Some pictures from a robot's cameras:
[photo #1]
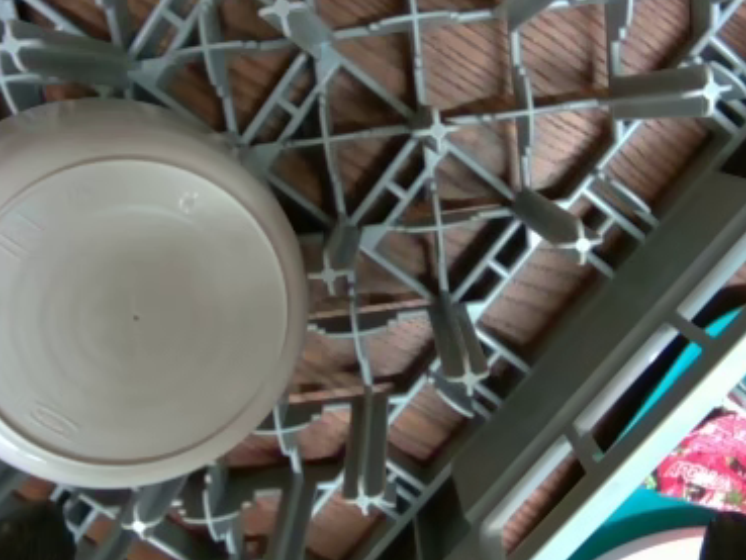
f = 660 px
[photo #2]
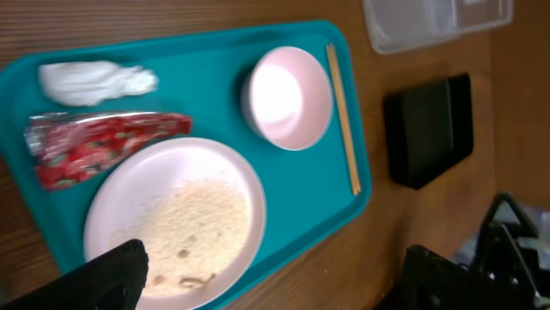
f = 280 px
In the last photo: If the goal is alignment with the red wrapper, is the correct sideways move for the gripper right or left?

Left.

